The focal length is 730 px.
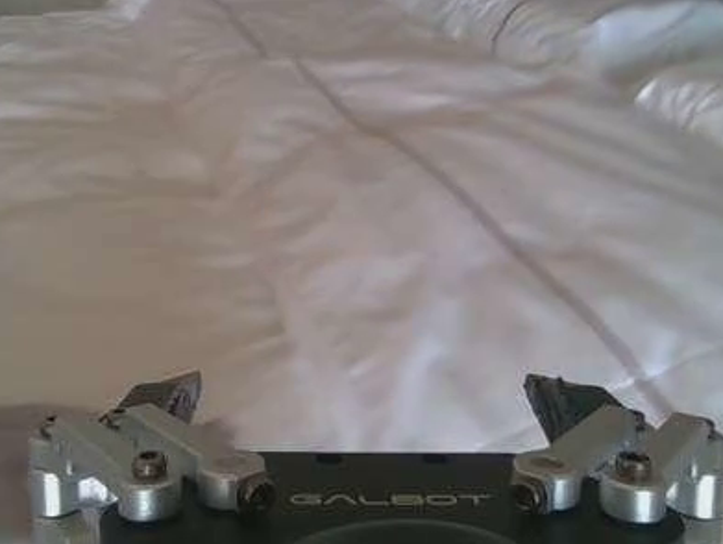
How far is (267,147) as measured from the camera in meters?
0.786

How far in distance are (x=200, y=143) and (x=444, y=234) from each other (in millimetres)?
380

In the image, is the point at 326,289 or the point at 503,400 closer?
the point at 503,400

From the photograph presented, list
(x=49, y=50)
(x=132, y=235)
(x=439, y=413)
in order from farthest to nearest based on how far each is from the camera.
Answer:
(x=49, y=50) > (x=132, y=235) > (x=439, y=413)

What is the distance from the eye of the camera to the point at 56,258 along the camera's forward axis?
2.147ft

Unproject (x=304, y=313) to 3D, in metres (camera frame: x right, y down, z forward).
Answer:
(-0.045, 0.032, 0.562)

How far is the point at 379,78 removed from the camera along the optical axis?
0.908 meters

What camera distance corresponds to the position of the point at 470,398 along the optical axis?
1.563ft

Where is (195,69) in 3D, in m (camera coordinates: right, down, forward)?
(-0.238, -0.290, 1.010)

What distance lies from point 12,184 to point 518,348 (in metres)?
0.579

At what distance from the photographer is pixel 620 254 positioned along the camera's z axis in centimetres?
58.2

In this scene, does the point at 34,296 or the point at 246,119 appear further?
the point at 246,119

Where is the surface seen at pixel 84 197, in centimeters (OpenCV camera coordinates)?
(-29.3, -7.9, 74.9)

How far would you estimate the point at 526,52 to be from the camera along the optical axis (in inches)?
50.15

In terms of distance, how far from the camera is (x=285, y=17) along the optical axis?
4.078 ft

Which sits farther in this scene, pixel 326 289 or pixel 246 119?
pixel 246 119

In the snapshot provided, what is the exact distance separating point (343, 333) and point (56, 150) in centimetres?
50.0

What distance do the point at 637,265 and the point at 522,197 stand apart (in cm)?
12.7

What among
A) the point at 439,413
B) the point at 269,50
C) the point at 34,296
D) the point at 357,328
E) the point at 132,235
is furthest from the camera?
the point at 269,50

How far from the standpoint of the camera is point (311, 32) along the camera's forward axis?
1.174 m

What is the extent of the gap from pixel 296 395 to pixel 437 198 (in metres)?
0.232

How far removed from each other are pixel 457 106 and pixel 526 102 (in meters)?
0.080

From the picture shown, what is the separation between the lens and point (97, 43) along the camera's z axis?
4.247ft
